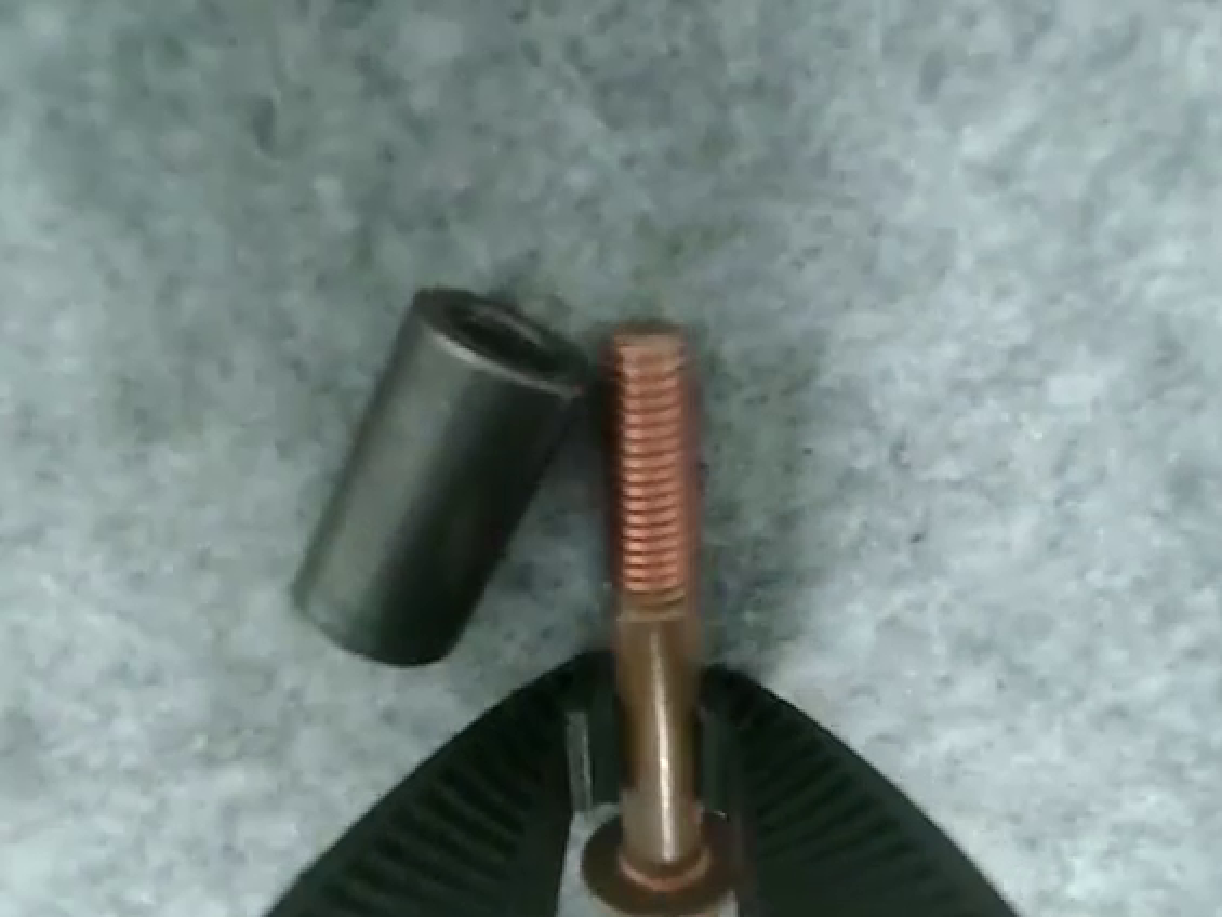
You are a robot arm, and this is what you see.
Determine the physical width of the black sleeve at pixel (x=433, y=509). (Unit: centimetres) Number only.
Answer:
2.0
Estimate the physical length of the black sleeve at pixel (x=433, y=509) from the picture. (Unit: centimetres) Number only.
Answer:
4.6
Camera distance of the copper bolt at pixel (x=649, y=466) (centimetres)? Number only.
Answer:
11.3
